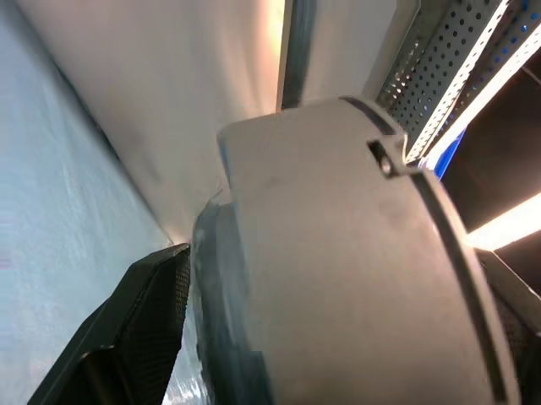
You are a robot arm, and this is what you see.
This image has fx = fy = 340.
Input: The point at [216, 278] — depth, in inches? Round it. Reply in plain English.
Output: In camera coordinates, the point at [216, 278] has a depth of 3 inches.
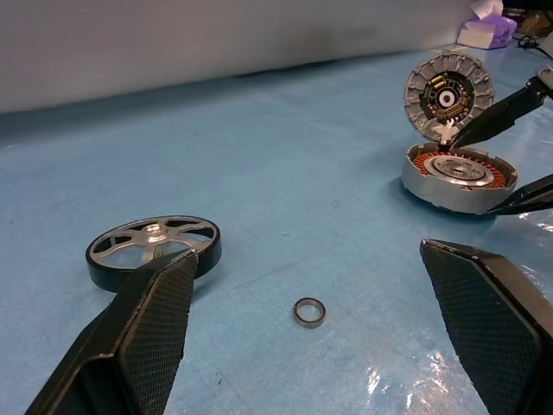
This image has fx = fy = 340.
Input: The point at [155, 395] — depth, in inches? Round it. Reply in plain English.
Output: In camera coordinates, the point at [155, 395] has a depth of 3 inches.
